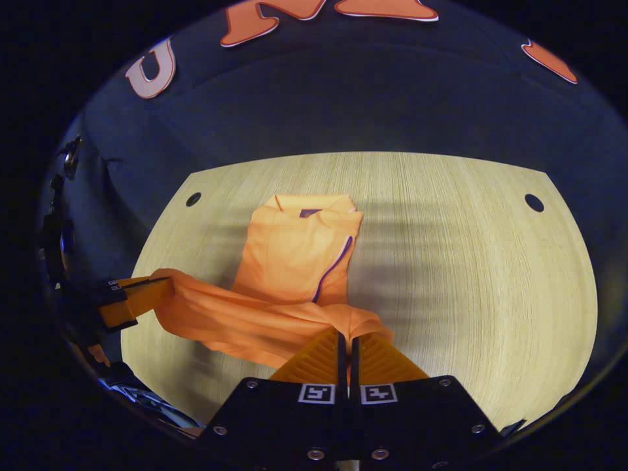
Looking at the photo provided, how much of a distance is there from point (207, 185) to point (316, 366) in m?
0.649

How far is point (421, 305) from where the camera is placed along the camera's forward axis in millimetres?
246

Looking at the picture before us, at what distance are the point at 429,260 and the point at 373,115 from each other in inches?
13.11

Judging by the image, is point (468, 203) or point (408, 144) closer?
point (468, 203)

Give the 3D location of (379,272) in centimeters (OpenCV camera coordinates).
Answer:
(9.6, 6.2, 29.4)

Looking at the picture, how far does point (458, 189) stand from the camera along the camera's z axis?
34.8 centimetres

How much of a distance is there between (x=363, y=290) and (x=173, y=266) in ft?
1.472

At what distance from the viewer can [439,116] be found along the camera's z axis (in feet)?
0.957

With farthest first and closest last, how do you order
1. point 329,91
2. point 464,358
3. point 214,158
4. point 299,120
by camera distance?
point 214,158 > point 299,120 > point 329,91 > point 464,358

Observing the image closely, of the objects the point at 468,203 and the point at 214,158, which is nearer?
the point at 468,203

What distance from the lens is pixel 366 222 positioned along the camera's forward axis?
356 mm

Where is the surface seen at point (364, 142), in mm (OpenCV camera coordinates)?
(111, -249, 435)

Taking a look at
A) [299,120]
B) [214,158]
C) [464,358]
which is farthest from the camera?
[214,158]

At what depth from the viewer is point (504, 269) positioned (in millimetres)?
227

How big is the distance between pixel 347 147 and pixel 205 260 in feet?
1.429

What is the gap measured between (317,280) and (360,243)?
0.323 feet

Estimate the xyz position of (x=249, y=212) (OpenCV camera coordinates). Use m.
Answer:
(-0.144, -0.056, 0.447)

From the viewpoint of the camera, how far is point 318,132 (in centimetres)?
43.2

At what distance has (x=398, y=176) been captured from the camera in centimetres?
40.5

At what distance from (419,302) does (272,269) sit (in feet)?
0.761

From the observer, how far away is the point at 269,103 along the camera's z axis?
35.3 centimetres

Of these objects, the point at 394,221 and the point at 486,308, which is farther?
the point at 394,221

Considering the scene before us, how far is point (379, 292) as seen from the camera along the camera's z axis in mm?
276
